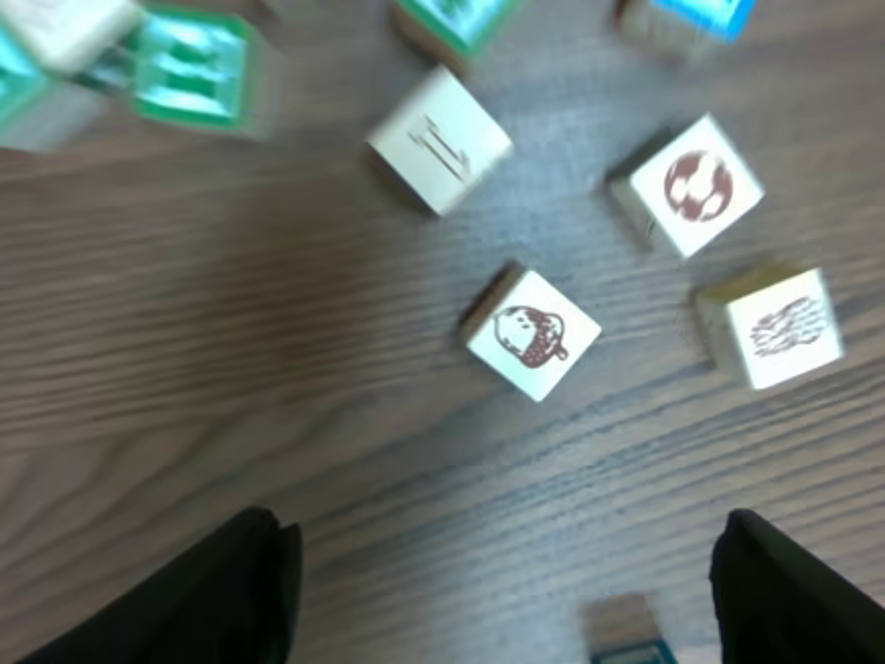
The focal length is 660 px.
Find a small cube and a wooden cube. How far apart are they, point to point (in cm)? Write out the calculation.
Small cube: at (529, 333), depth ~ 19.8 cm
Wooden cube: at (438, 140), depth ~ 18.8 cm
Gap across the image ~ 6.1 cm
Depth gap = 19.8 - 18.8 = 1.0 cm
Distance = sqrt(gap across the image**2 + depth gap**2) = sqrt(6.1**2 + 1.0**2) = 6.2 cm
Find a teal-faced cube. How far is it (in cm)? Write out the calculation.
Position in the image: (201, 81)
Edge pixels: (194, 126), (212, 16)
Apparent span = sqrt((212 - 194)**2 + (126 - 16)**2) = 111 px
True span ~ 3.0 cm
Distance from the camera = focal length * true span / apparent span = 660 * 3.0 / 111 = 17.8 cm
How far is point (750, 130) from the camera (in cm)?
22.5
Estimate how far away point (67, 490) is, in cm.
22.7
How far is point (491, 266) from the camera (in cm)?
22.6
